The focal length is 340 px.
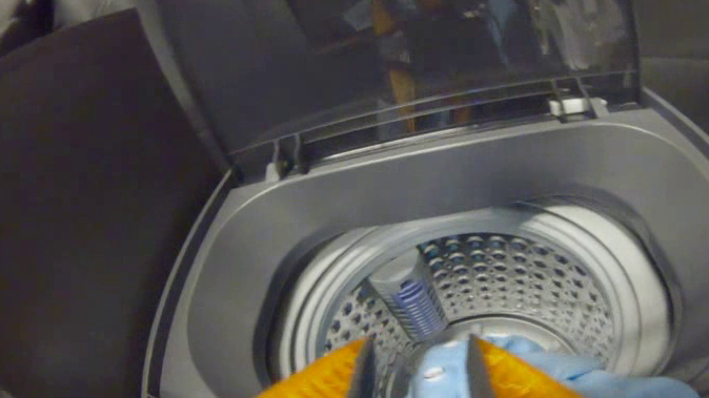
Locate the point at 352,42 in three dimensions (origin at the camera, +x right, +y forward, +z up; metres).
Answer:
(-0.007, 0.220, 0.125)

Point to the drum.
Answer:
(519, 271)

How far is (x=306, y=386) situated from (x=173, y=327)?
0.146m

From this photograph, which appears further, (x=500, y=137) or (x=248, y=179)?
(x=248, y=179)

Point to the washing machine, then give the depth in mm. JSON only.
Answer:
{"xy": [487, 166], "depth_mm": 221}

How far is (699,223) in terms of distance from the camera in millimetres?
123

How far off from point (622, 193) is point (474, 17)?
17.5 cm

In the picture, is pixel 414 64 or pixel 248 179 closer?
pixel 414 64

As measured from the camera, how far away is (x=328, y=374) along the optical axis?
4.35 inches

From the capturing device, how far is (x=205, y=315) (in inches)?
8.29

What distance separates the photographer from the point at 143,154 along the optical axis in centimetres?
23.0

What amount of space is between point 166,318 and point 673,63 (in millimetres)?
651

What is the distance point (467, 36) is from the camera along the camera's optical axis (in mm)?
201

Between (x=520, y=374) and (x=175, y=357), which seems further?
(x=175, y=357)

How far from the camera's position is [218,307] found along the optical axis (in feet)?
0.725

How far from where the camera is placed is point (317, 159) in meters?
0.275

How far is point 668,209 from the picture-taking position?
14.8cm

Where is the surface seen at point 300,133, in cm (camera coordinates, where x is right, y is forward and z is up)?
(-4.6, 27.5, 6.0)

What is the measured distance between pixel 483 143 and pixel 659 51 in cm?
37.6
